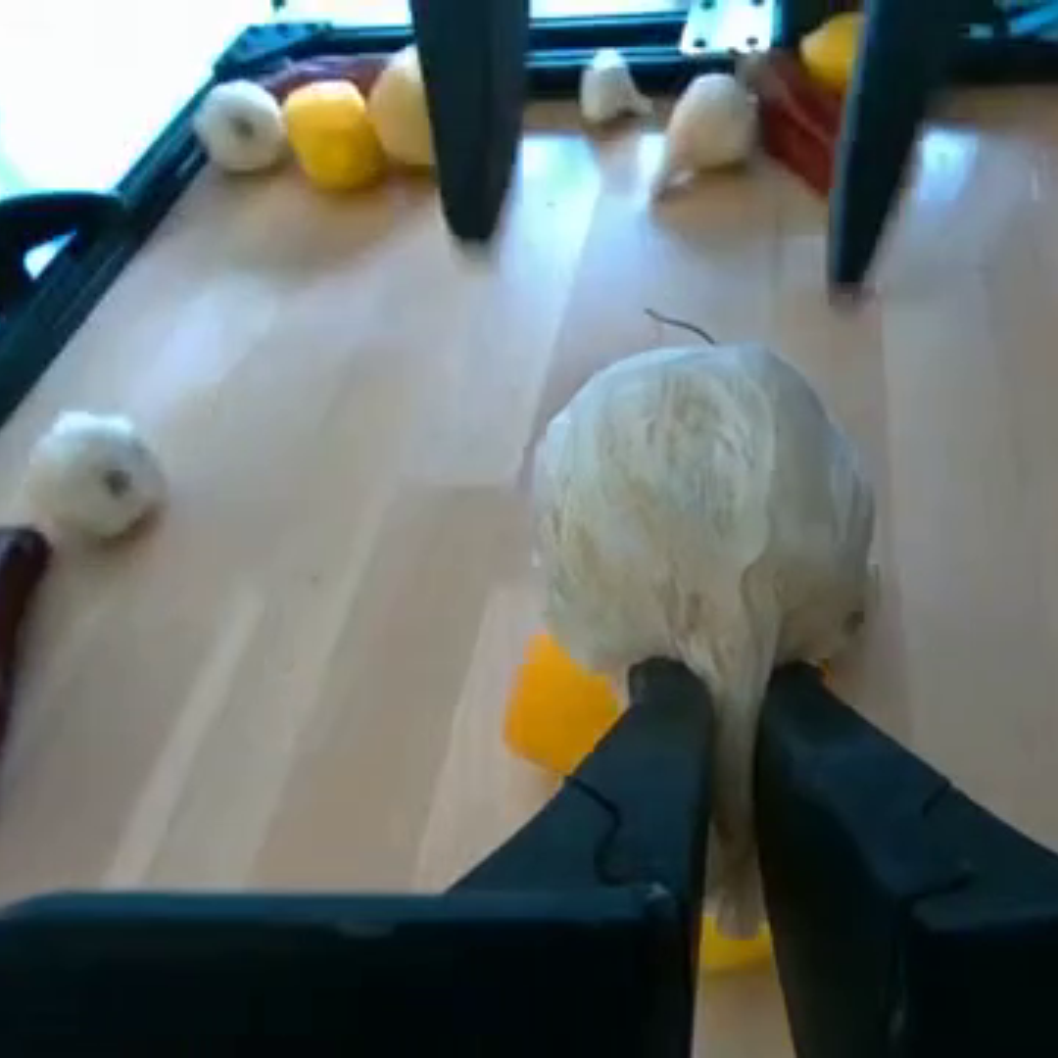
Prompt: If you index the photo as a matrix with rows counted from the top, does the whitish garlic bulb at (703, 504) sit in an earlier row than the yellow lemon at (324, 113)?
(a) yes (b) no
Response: b

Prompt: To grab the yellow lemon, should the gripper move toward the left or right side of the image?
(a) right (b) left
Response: b

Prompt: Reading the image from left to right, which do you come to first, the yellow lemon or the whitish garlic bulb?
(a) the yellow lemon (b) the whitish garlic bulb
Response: a

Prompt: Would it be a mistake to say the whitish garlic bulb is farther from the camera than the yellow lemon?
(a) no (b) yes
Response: b

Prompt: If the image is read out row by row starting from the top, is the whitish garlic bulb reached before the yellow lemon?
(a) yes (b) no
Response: b

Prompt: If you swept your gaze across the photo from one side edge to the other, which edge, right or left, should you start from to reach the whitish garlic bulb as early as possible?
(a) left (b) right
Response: b

